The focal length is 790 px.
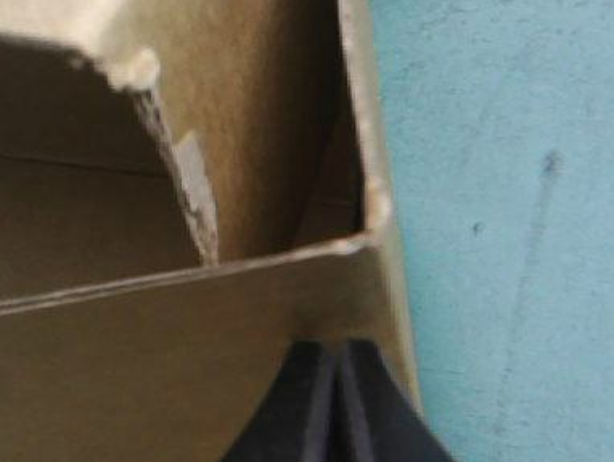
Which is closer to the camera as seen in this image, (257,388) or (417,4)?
(257,388)

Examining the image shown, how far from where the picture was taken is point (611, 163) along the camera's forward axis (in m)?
0.29

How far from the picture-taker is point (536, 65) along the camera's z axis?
31.1cm

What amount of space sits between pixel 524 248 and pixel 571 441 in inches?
2.63

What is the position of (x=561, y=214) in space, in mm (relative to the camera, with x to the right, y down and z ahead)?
(93, -6, 288)

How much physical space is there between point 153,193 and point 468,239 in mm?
124

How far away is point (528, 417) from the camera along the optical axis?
26.5 centimetres

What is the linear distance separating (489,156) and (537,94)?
0.03 metres

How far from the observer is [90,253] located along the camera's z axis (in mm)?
309

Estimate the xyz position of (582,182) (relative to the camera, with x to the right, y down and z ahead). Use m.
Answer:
(0.101, -0.018, 0.291)

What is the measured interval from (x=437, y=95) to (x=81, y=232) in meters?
0.15

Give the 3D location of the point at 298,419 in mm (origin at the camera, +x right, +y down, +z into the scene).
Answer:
(-1, 22, 95)

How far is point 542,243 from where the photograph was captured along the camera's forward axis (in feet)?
0.94

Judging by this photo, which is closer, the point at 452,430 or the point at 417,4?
the point at 452,430

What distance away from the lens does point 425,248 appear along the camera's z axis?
0.957 feet

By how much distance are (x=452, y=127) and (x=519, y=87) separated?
0.103ft

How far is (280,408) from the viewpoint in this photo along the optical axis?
9.8 cm

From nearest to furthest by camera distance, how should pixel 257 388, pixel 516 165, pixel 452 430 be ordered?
1. pixel 257 388
2. pixel 452 430
3. pixel 516 165

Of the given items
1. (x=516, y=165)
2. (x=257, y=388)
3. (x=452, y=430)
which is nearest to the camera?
(x=257, y=388)

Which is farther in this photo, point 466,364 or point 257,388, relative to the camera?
point 466,364

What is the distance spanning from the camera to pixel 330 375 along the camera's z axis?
0.11 meters

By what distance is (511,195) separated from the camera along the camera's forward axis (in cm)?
29.4
